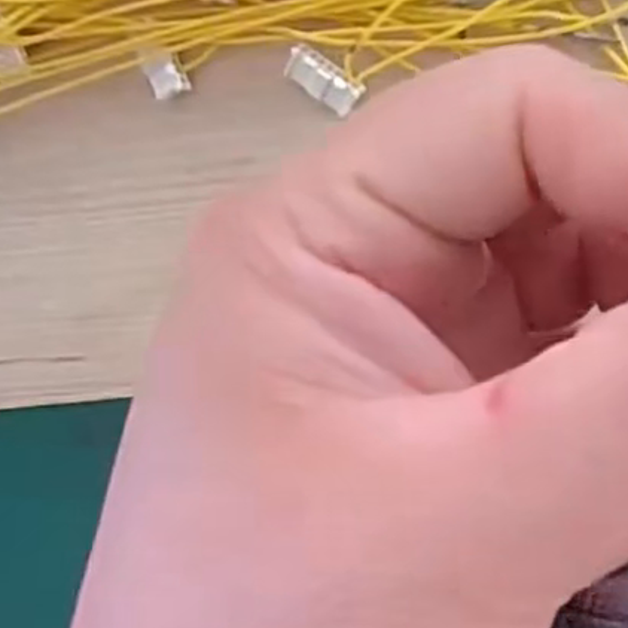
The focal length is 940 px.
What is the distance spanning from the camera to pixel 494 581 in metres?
0.089

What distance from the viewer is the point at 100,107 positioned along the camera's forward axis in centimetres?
25.4

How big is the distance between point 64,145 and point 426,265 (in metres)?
0.175

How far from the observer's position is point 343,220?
10.8 cm

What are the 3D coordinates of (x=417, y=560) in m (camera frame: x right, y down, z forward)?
(0.010, 0.024, 0.091)

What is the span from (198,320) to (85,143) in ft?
0.544

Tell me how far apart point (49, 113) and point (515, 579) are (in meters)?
0.206

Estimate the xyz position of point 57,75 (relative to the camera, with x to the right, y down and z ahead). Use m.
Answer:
(-0.067, -0.063, 0.252)

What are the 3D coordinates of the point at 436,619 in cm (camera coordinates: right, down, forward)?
(1.2, 2.9, 9.0)

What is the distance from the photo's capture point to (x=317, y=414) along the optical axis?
0.327 feet

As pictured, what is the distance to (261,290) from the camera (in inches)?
4.22

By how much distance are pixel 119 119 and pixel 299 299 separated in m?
0.165

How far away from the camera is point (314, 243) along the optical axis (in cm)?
10.8

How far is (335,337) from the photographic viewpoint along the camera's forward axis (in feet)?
0.348

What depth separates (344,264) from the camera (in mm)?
109

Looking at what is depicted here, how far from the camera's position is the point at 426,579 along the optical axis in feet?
0.296
